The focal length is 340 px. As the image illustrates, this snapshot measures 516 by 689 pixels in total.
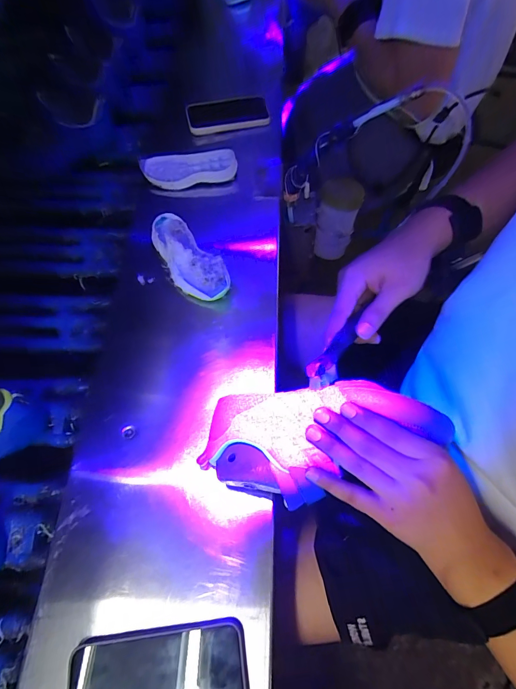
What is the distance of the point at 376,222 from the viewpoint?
906 mm

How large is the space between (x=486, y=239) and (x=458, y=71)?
15.28 inches

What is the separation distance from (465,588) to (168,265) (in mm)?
513

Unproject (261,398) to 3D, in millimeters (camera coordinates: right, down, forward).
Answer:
(3, 58, 343)

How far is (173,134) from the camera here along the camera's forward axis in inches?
32.19

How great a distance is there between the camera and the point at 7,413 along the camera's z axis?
0.39 meters

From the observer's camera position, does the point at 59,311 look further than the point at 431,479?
Yes

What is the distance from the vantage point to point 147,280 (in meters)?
0.53

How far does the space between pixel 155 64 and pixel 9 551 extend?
111.1 centimetres

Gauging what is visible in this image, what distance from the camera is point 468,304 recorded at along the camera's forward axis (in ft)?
1.13

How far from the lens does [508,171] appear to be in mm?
371

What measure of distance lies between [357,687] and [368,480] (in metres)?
0.95

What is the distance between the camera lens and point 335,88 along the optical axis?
2.883ft

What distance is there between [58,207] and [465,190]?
669 mm

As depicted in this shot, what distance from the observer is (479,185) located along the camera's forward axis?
380mm

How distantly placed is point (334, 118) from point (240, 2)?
0.35m

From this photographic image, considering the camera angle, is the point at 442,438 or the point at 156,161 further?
the point at 156,161

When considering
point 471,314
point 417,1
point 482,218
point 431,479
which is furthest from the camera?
point 417,1

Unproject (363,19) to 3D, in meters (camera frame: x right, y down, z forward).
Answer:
(0.179, -0.544, 0.633)

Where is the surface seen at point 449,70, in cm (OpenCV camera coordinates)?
(30.3, -42.8, 58.8)

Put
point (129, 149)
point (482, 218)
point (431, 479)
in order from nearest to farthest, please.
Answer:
point (431, 479) < point (482, 218) < point (129, 149)

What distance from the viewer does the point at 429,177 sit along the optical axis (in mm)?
831
